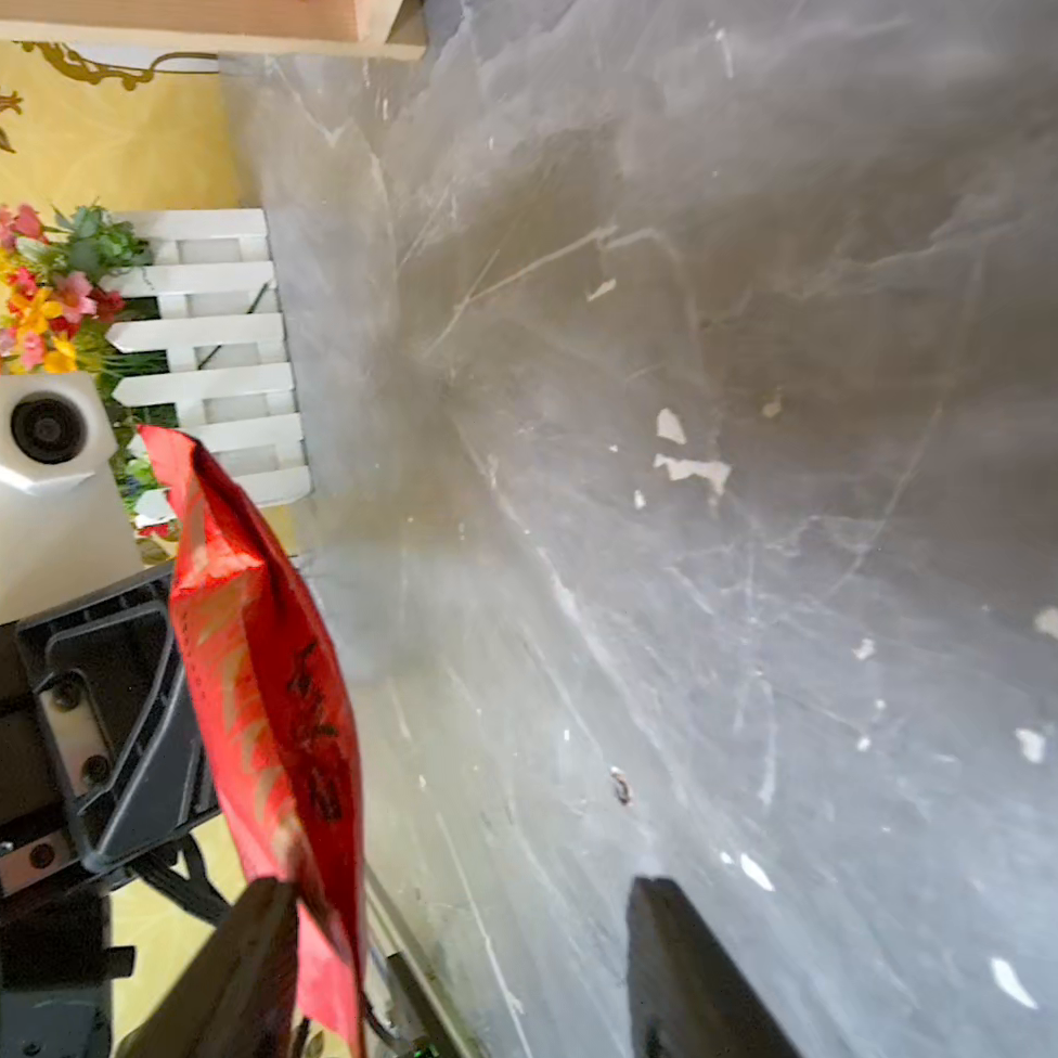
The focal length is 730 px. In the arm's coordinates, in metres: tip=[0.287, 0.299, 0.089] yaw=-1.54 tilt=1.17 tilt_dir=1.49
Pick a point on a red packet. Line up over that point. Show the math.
Red packet: pixel (313, 846)
Spot straight below the gripper: (905, 744)
Gap right in the picture ≈ -0.013 m
Gap up in the picture ≈ 0.003 m
Picture right, in the arm's axes = (cos(yaw), sin(yaw)) = (cos(-1.54), sin(-1.54)) = (0.031, -1.000)
Picture up, in the arm's axes = (-sin(yaw), cos(yaw)) = (1.000, 0.031)
Move = gap right · picture right + gap up · picture up = -0.013 · (0.031, -1.000) + 0.003 · (1.000, 0.031) = (0.003, 0.013) m
New position = tip + move = (0.287, 0.299) + (0.003, 0.013) = (0.290, 0.312) m
Length of the move = √(0.003² + 0.013²) = 0.013 m
Lined up before moving (within 0.02 m)? 0.013 < 0.02, so yes
